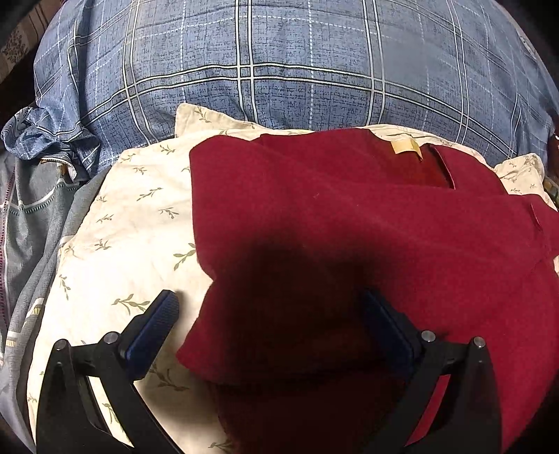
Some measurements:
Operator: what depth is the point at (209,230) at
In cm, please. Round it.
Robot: 11 cm
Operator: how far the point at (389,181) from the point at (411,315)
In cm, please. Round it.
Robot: 11 cm
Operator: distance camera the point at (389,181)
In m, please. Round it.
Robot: 0.16 m
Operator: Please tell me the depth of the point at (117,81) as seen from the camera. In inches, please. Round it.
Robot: 7 in
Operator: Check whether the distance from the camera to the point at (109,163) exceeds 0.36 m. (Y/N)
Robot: N
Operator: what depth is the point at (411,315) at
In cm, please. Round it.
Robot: 9 cm
